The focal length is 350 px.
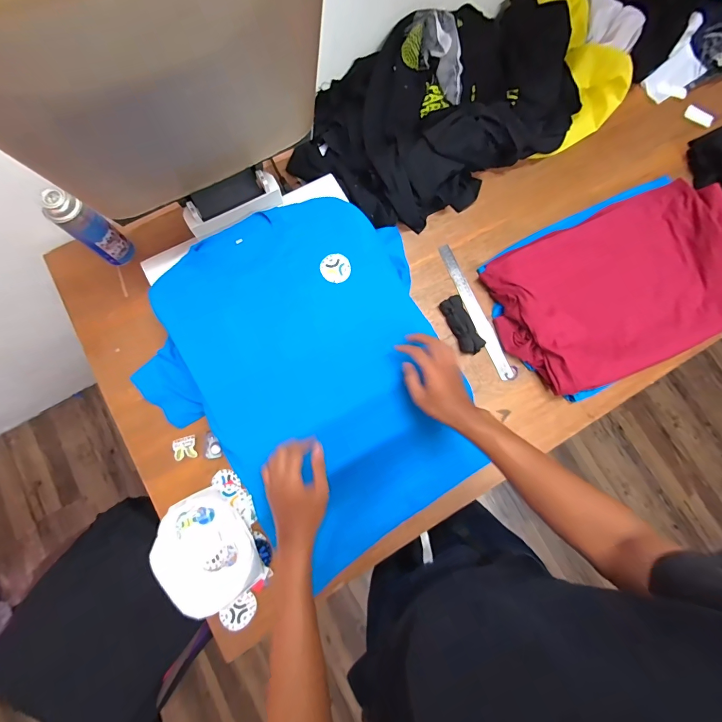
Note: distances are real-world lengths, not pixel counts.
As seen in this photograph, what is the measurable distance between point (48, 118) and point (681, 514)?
2236 millimetres

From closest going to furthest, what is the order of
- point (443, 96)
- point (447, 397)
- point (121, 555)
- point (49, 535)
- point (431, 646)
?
point (431, 646)
point (447, 397)
point (443, 96)
point (121, 555)
point (49, 535)

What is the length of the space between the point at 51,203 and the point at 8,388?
1.216m

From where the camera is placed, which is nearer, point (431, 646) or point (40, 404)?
point (431, 646)

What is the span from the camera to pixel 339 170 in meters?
0.794

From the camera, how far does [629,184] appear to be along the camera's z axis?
0.865 m

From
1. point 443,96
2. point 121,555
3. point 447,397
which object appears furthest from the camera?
point 121,555

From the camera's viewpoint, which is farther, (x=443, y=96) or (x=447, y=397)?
(x=443, y=96)

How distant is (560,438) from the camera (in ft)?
2.395

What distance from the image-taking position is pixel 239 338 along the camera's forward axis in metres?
0.689

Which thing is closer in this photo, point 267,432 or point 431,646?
point 431,646

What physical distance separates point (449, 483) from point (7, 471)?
172.9 centimetres

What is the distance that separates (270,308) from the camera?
71.2cm

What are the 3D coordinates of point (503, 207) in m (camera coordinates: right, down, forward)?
(0.338, -0.365, 0.839)

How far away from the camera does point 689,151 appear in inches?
33.08

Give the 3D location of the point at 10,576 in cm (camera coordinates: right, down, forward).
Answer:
(-129.2, 79.7, 130.1)

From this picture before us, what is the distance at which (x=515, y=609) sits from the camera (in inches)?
15.39

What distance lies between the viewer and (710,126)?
86.0 centimetres

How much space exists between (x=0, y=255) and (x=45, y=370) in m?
0.459

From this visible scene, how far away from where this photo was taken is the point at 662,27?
0.884m

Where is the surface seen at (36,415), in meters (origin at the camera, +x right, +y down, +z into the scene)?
(-1.372, 0.231, 1.489)

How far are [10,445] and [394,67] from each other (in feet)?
6.245

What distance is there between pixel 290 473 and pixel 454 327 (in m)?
0.449
